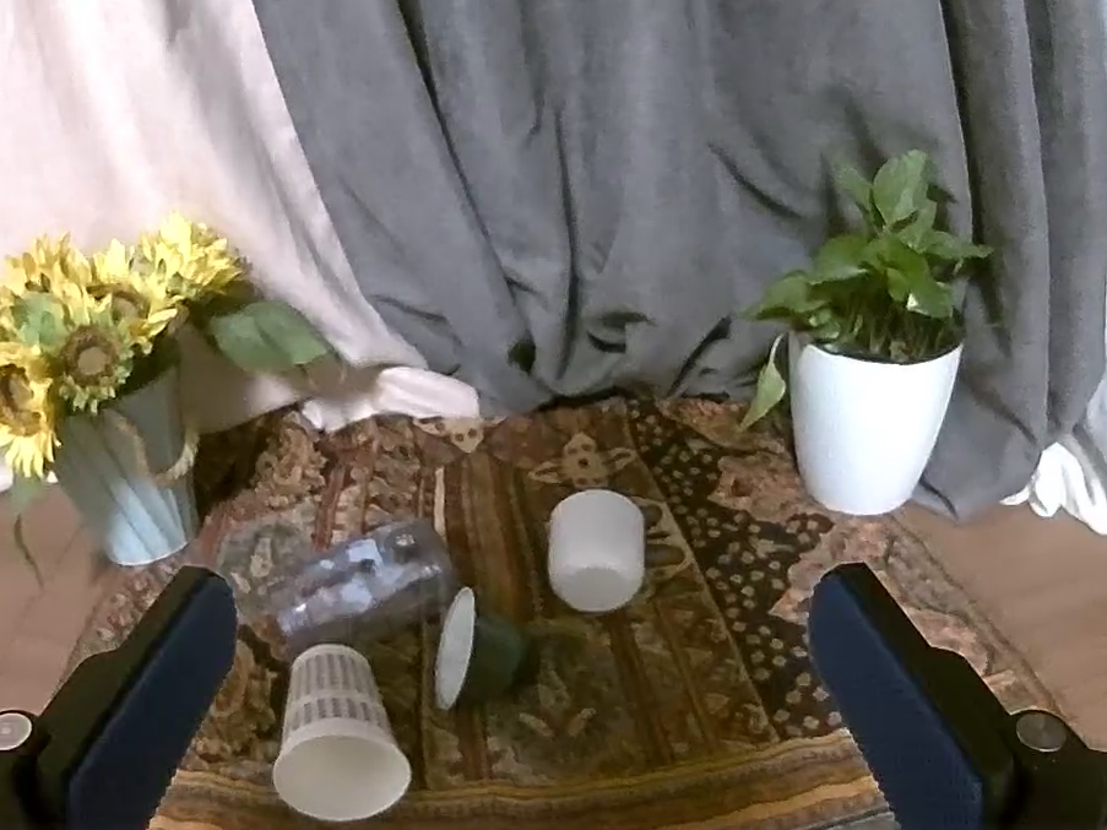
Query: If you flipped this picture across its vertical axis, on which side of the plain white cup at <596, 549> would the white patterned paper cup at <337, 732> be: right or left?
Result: Right.
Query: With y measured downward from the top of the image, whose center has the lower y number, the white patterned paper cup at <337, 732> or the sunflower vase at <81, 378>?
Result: The sunflower vase.
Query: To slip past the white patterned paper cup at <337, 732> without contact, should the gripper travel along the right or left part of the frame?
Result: Right.
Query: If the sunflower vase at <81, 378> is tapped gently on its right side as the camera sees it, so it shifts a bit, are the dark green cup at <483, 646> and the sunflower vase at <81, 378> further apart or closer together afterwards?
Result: Further apart.
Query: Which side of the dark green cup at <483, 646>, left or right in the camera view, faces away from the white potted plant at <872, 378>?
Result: Left.
